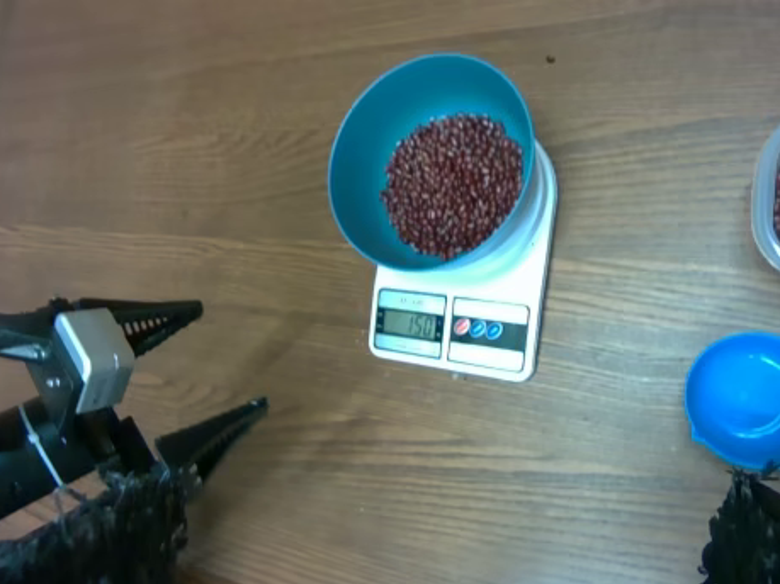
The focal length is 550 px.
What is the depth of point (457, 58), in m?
0.406
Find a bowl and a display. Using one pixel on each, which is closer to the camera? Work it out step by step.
Bowl: at (439, 85), depth ≈ 44.1 cm
Display: at (405, 323), depth ≈ 48.9 cm
Depths: 44.1 < 48.9
Closer: bowl
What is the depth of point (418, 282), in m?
0.484
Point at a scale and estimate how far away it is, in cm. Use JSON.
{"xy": [454, 316], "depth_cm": 47.0}
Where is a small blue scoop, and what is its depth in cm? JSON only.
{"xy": [760, 391], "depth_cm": 36.1}
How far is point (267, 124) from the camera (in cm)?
60.7
